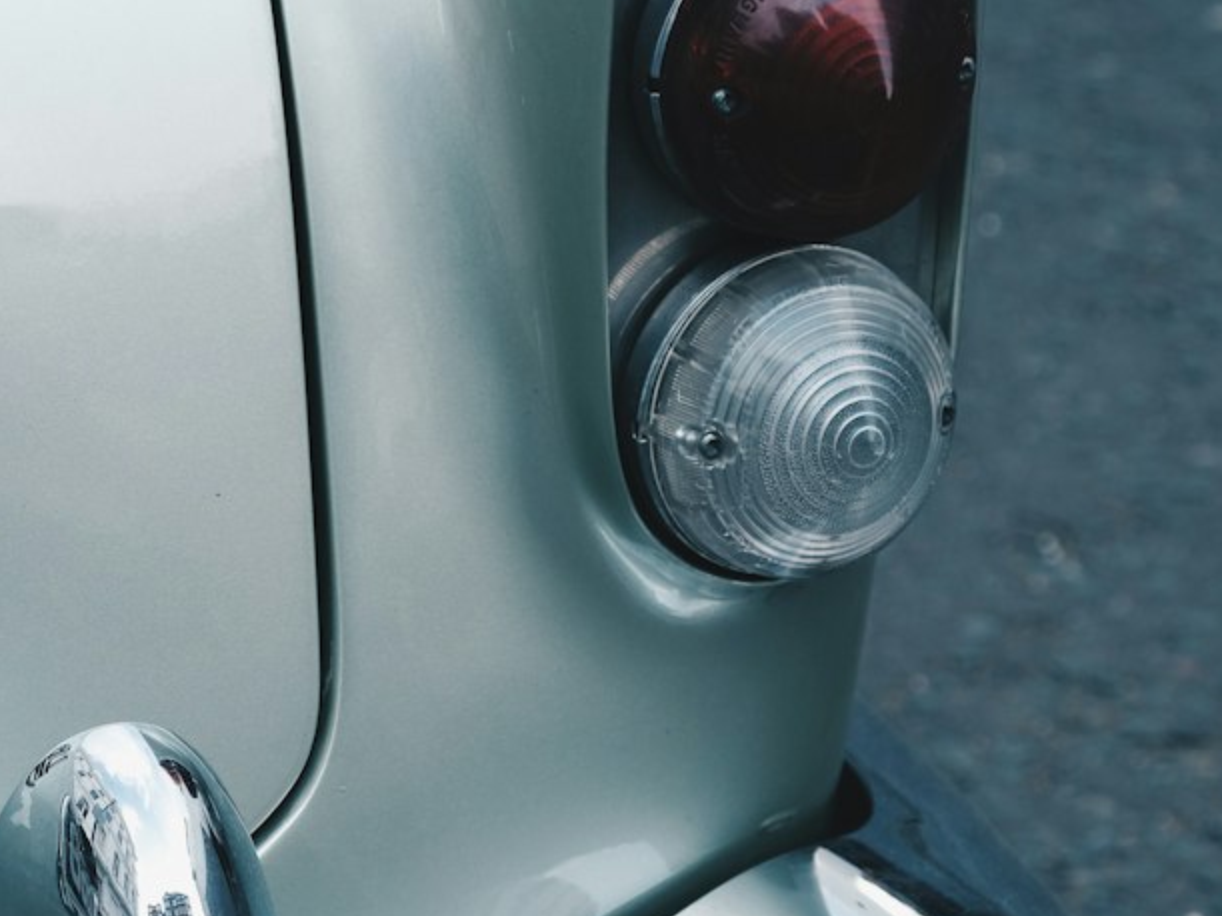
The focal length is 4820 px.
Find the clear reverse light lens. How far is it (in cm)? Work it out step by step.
Pixel: (793, 411)
Opposite edges: (691, 551), (895, 273)
Size in pixels = sqrt((895 - 691)**2 + (551 - 273)**2) = 345 px
True size ~ 7.6 cm
Depth = focal length * true size / size in pixels = 4820 * 7.6 / 345 = 106.2 cm
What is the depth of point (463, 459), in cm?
106.2
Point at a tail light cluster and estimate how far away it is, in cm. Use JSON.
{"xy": [803, 51], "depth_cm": 104.7}
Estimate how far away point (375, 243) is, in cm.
104.1
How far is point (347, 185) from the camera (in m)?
1.035
